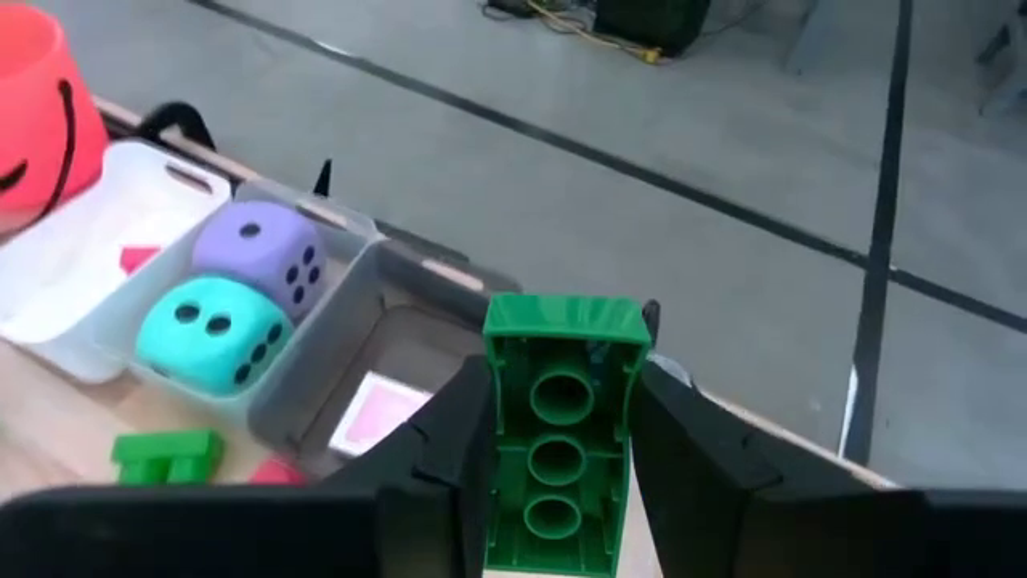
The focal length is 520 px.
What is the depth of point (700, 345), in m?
1.582
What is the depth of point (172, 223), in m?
0.527
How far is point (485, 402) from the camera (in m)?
0.084
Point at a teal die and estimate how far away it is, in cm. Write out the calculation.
Position in the image: (215, 329)
Edge pixels: (188, 386), (239, 284)
Size in pixels = √((239 − 188)² + (386 − 284)²) = 114 px
True size ≈ 8.1 cm
Distance from the camera = focal length × true size / size in pixels = 520 × 8.1 / 114 = 36.9 cm
